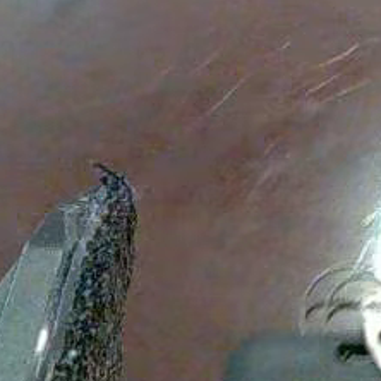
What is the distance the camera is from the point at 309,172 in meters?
0.21

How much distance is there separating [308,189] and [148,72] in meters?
0.09

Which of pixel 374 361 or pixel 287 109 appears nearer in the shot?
pixel 374 361

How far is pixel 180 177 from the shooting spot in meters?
0.22

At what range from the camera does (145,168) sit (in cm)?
22.9

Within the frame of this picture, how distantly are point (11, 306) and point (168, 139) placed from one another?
15.9 cm

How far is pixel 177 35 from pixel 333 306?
0.451 feet

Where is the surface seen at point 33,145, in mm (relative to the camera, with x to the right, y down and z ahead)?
(-57, -17, 253)

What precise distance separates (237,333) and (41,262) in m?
0.10

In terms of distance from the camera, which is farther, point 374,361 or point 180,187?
point 180,187

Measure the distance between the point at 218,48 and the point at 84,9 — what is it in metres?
0.08

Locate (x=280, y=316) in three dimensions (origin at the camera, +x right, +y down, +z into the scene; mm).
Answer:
(23, 32, 181)

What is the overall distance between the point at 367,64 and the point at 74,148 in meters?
0.11

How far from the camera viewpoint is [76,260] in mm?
85

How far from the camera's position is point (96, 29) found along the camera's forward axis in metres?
0.29

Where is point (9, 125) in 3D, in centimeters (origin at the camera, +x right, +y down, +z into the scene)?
(-6.8, -2.5, 26.5)

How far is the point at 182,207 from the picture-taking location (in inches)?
8.43

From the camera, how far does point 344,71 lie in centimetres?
23.2

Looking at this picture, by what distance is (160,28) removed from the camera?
0.912 feet

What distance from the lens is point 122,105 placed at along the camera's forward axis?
25.3cm
